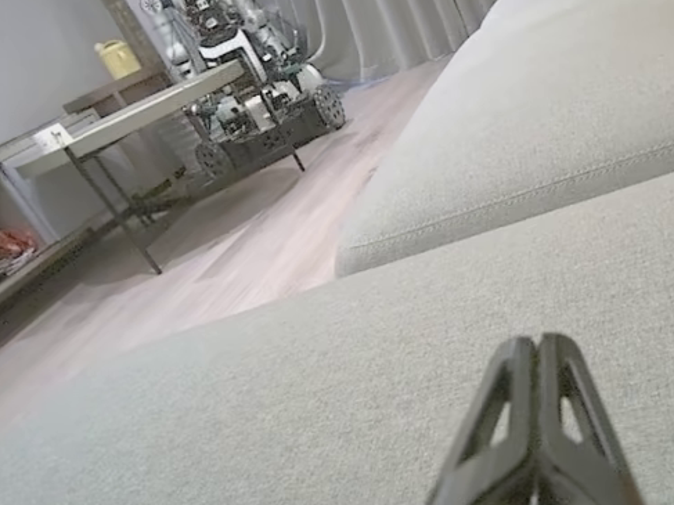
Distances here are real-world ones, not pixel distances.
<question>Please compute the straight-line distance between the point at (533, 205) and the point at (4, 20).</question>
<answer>2.87 m</answer>
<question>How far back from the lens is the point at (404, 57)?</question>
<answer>3.38 m</answer>
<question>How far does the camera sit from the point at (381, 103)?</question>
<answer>2.92 m</answer>
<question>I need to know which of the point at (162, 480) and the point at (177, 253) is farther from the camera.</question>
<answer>the point at (177, 253)</answer>
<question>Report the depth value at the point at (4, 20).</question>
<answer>2.97 m</answer>
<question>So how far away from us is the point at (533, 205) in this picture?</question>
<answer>0.61 m</answer>
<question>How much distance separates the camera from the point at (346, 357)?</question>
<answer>0.42 m</answer>
